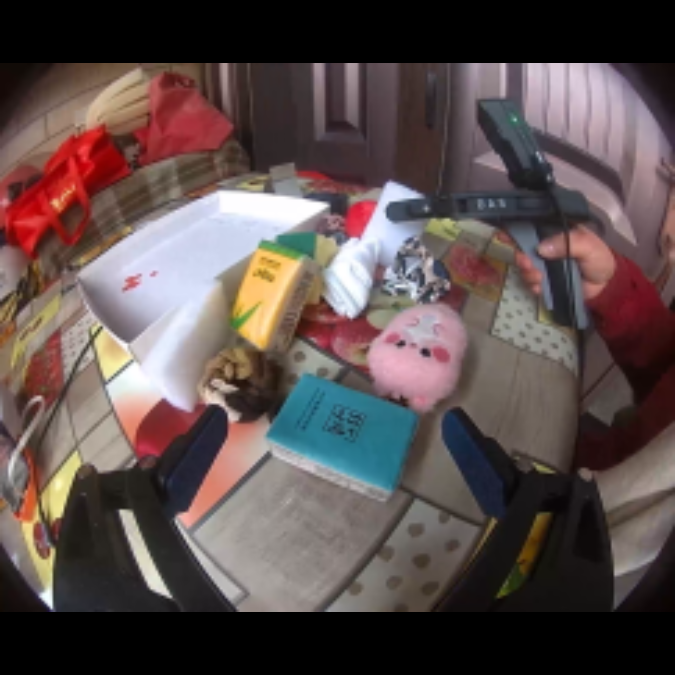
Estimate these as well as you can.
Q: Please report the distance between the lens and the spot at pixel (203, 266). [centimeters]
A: 27.8cm
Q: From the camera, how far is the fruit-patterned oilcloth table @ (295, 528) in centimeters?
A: 11.2cm
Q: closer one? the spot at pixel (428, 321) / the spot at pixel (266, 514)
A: The spot at pixel (266, 514)
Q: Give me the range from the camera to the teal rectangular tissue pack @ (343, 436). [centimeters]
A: 12.7cm
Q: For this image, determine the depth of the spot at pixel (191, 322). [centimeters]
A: 15.9cm
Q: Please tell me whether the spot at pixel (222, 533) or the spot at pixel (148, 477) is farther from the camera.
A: The spot at pixel (222, 533)
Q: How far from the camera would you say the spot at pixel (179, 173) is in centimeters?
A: 53.7cm
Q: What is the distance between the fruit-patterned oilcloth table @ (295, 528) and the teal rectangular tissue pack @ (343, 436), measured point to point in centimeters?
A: 5.9cm
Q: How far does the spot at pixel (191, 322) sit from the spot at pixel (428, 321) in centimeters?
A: 15.9cm
